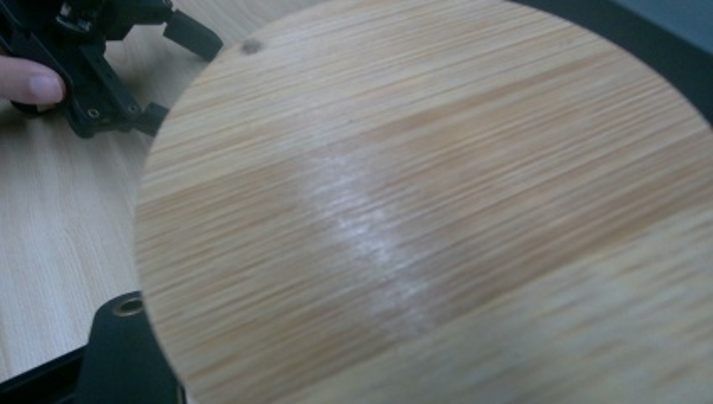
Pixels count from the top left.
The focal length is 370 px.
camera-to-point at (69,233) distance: 8.7 inches
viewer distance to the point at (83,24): 8.2 inches
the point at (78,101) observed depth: 7.7 inches
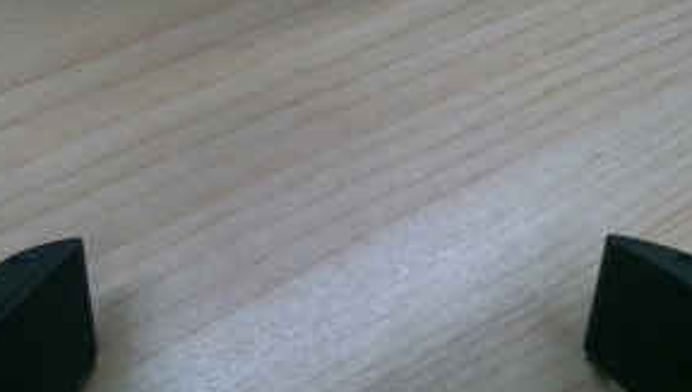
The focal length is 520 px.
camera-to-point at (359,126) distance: 6.0 inches
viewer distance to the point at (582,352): 5.0 inches
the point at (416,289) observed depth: 5.1 inches
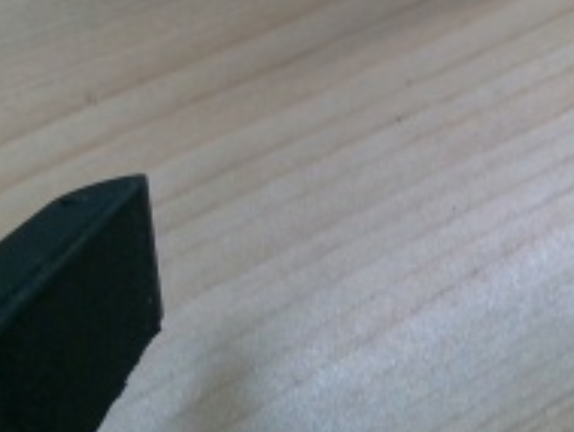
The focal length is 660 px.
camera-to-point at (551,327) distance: 4.8 inches
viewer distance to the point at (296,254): 5.2 inches
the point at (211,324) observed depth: 5.0 inches
